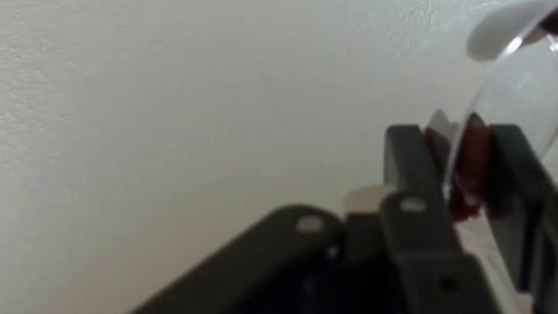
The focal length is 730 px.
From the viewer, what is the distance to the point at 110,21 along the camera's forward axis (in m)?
0.977

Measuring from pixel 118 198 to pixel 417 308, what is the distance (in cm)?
106.7

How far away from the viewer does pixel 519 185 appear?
0.457ft

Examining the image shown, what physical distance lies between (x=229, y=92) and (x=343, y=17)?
0.196 m

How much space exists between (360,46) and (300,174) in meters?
0.235

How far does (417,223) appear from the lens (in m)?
0.122

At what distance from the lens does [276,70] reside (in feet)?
3.428

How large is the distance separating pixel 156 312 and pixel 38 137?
1.008 metres

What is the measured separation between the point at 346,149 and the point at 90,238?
41.8 cm

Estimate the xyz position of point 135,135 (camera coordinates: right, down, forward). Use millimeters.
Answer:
(-207, -32, 1074)

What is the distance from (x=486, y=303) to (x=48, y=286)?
1184 millimetres

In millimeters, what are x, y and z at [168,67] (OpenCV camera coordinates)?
(-153, -127, 1023)

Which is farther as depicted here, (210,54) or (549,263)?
(210,54)

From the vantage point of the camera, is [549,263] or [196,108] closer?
[549,263]

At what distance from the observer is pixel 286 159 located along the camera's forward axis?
3.718 feet

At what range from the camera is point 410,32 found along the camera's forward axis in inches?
40.81

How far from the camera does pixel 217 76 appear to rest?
1.038m

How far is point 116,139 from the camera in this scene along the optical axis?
107.3 cm

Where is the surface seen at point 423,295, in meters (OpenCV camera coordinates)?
(0.019, 0.018, 0.095)

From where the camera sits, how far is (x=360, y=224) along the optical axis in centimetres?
13.1
